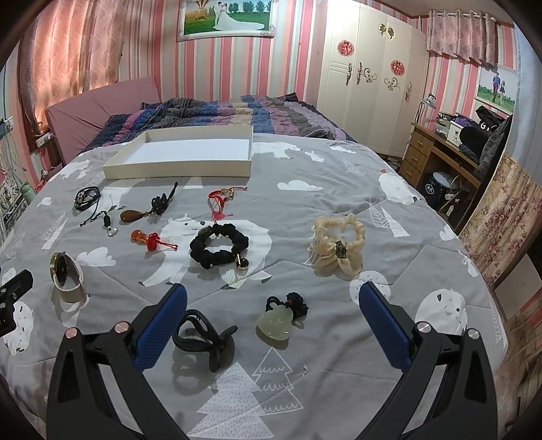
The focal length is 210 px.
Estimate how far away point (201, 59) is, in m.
2.123
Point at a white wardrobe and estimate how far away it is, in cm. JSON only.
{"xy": [362, 95], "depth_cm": 208.4}
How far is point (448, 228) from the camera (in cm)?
31.2
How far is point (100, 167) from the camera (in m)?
0.395
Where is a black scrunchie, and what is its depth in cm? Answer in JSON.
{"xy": [207, 259], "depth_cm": 21.8}
